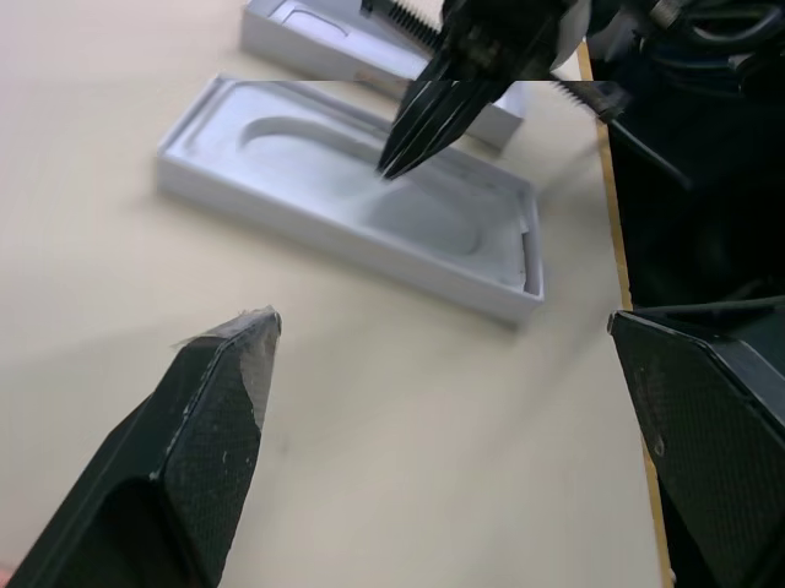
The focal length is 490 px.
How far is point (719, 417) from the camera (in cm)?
6.8
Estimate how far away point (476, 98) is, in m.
0.195
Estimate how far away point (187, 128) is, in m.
0.217
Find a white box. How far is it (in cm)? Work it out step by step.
Location: (279, 156)
Edges: (183, 117), (540, 254)
Apparent size = sqrt((540 - 183)^2 + (254 - 117)^2) = 382 px
Actual size ≈ 18.0 cm
Distance = focal length * actual size / apparent size = 490 * 18.0 / 382 = 23.1 cm
